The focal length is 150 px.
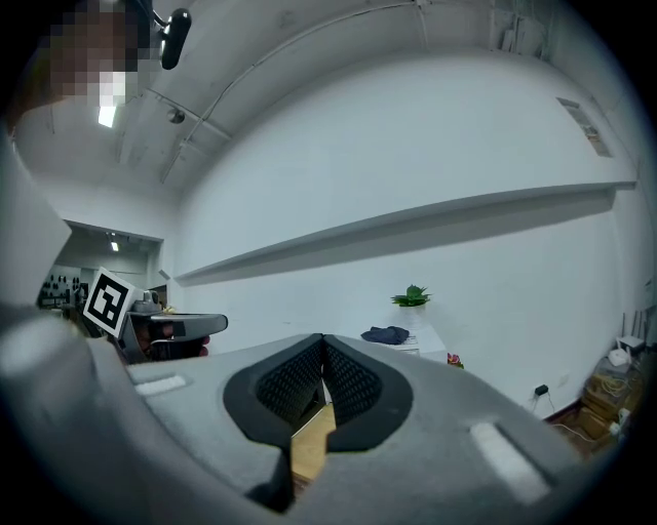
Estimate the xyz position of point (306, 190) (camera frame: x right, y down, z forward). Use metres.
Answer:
(-0.120, -0.396, 0.824)

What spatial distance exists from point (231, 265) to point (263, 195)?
758 mm

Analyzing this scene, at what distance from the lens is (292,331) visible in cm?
94.9

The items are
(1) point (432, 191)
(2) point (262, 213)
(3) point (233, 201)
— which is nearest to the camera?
(1) point (432, 191)

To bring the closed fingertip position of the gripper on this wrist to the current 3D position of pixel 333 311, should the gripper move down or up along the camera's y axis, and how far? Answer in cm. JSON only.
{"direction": "down", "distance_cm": 23.1}

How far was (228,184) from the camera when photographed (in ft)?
4.22

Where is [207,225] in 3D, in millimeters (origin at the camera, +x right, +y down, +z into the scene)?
(-1266, -375, 1381)

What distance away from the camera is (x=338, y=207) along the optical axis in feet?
2.37

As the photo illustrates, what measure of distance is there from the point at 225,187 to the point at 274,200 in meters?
0.86

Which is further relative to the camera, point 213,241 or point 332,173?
point 213,241

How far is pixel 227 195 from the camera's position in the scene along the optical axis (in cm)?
125.7

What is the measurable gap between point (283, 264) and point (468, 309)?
3.541 ft

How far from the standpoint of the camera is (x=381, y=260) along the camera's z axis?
2.482 ft

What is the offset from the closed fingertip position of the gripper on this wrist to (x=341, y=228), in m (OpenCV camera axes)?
(0.073, -0.212, 0.642)

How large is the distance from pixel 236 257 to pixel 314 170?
852mm

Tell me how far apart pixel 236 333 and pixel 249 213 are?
1.06 metres

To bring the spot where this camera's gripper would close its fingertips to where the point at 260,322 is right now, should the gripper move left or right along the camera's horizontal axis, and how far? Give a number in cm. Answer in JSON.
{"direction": "left", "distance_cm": 51.1}

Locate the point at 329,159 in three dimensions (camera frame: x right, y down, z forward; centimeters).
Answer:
(0.7, -56.9, 78.2)

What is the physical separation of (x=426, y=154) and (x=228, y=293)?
179.0 cm

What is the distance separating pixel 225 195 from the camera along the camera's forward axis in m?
1.28

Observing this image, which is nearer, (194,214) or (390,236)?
(390,236)

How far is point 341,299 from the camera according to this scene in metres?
0.83

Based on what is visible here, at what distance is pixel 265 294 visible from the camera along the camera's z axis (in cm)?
108.6

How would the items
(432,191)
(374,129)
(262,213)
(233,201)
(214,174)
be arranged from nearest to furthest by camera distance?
1. (432,191)
2. (374,129)
3. (262,213)
4. (233,201)
5. (214,174)

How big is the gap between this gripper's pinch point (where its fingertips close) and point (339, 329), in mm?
784

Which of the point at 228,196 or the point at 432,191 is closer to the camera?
the point at 432,191

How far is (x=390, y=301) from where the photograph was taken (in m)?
0.71
